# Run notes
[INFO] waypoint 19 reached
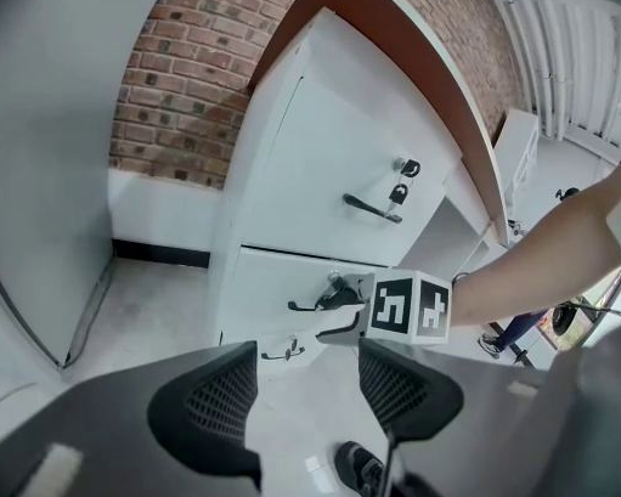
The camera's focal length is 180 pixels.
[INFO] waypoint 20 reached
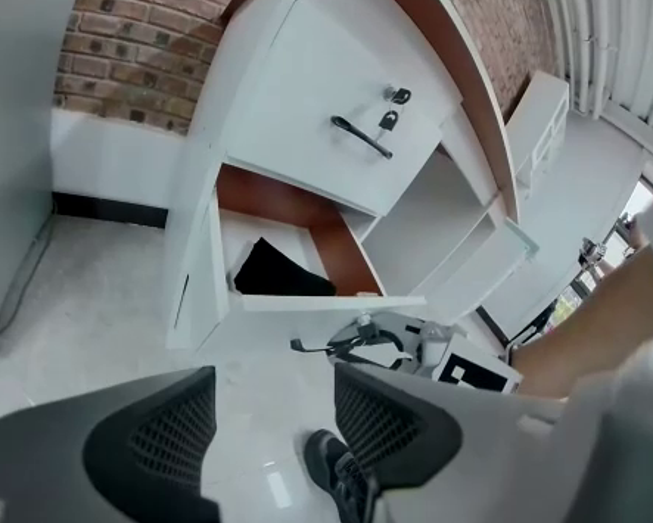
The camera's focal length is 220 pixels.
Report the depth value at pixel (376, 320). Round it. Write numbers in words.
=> twenty-five centimetres
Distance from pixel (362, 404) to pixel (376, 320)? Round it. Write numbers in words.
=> eighteen centimetres
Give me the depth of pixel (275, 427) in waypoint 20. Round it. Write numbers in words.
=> forty-six centimetres
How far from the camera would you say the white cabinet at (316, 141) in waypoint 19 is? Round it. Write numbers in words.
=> seventeen centimetres
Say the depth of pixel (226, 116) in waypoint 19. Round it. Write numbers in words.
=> fifty-two centimetres
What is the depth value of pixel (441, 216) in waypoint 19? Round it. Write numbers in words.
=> sixty-nine centimetres
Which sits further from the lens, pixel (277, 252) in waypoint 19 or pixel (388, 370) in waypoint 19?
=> pixel (277, 252) in waypoint 19
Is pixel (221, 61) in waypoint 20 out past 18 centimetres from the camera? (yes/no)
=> yes
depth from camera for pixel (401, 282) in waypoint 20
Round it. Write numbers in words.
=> ninety-six centimetres
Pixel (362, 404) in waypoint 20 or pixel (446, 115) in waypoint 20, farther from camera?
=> pixel (446, 115) in waypoint 20
